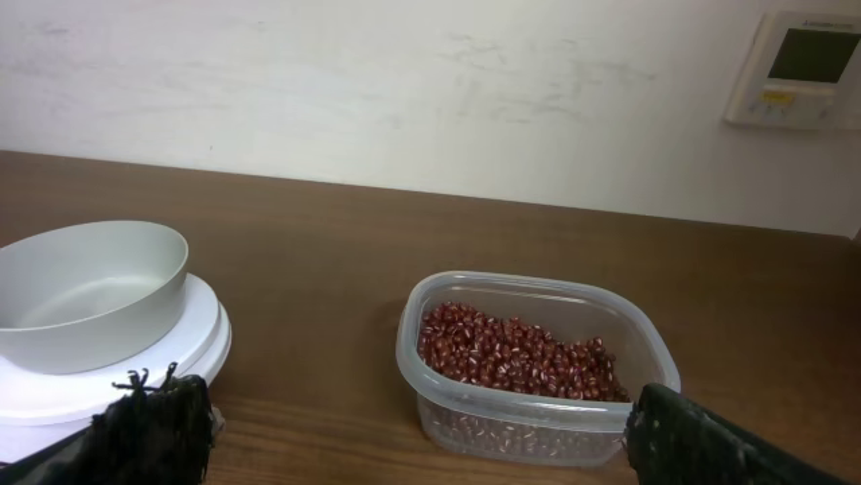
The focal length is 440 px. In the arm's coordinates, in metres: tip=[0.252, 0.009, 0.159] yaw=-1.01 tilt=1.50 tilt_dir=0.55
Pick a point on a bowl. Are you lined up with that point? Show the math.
Bowl: pixel (90, 275)
Where the gripper would land, going straight down: below the picture
Gap right in the picture ~ -0.240 m
Gap up in the picture ~ 0.198 m
Picture right, in the arm's axes = (cos(yaw), sin(yaw)) = (cos(-1.01), sin(-1.01)) = (0.532, -0.847)
Picture up, in the arm's axes = (-sin(yaw), cos(yaw)) = (0.847, 0.532)
Move = gap right * picture right + gap up * picture up = -0.240 * (0.532, -0.847) + 0.198 * (0.847, 0.532) = (0.040, 0.309) m
Target = tip + move = (0.252, 0.009) + (0.040, 0.309) = (0.292, 0.318) m
Distance to move = sqrt(0.040**2 + 0.309**2) = 0.312 m
Lined up (within 0.02 m)? 0.312 >= 0.02, so no
